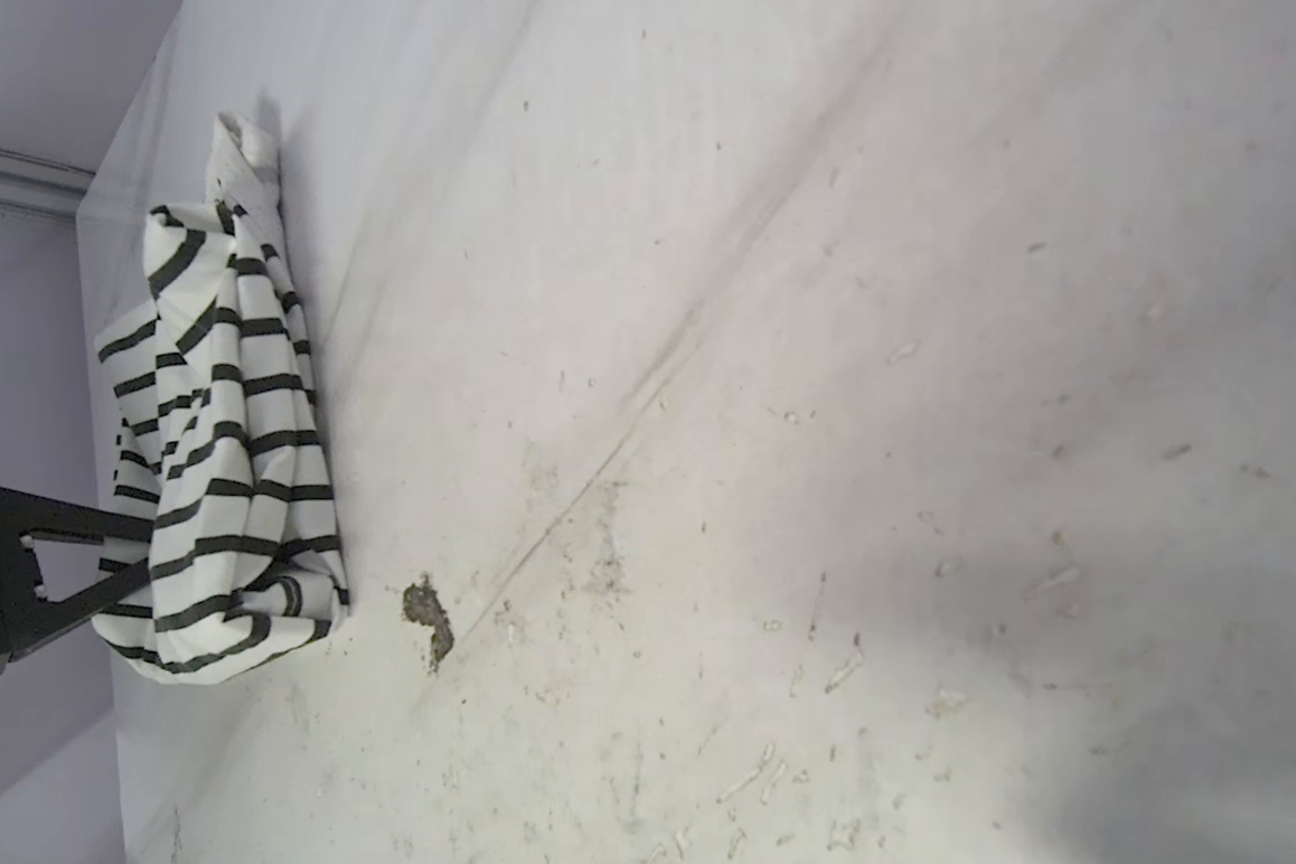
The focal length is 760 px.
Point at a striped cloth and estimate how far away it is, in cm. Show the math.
Position in the image: (206, 364)
Edges: (157, 208), (231, 675)
Size in the image = √((231 − 157)² + (675 − 208)²) = 473 px
Physical size ≈ 17.6 cm
Distance from the camera = focal length × physical size / size in the image = 760 × 17.6 / 473 = 28.3 cm
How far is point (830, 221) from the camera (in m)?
0.126
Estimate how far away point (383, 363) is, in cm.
23.9
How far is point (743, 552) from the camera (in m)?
0.143
